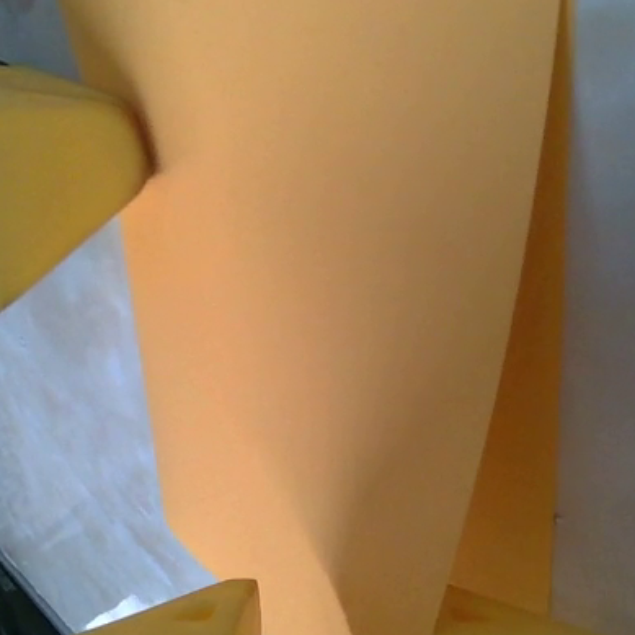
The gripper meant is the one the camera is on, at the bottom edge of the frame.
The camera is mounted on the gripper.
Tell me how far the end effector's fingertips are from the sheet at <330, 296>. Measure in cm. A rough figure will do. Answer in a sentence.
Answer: The straight-line distance between the gripper tips and the sheet at <330, 296> is 5 centimetres.
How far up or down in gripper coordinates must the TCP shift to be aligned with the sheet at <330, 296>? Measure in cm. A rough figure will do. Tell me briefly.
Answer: It's 4 centimetres up.
